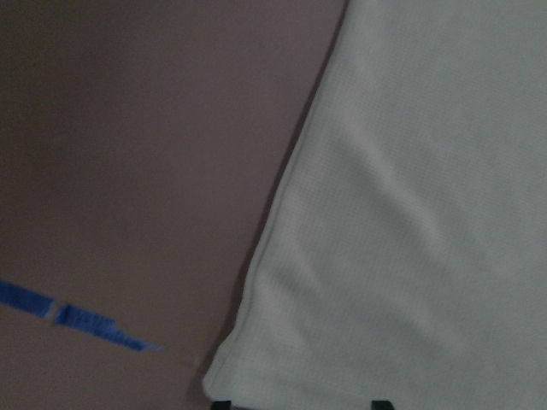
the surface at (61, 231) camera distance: 187 mm
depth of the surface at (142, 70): 192 mm
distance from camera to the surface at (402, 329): 203 mm
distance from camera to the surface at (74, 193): 188 mm
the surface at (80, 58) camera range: 189 mm
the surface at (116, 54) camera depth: 191 mm
